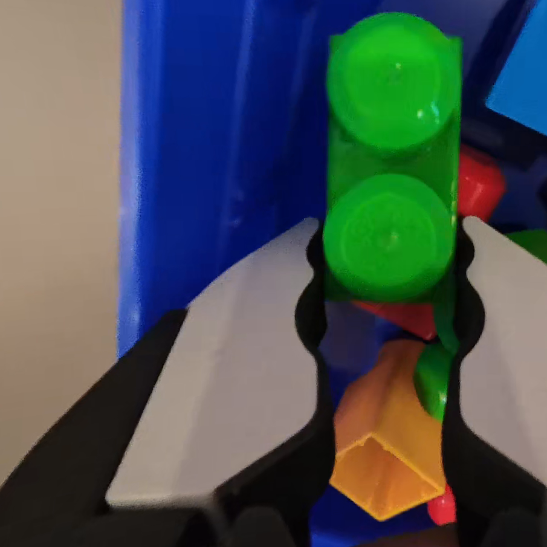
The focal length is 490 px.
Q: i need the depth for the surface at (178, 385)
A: 3.3 inches
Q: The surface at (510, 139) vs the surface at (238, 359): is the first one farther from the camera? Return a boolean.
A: true
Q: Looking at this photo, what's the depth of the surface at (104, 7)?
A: 7.2 inches
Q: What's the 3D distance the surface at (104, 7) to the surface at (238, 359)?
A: 6.0 inches
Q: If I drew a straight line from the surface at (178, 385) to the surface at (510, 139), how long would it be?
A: 5.1 inches
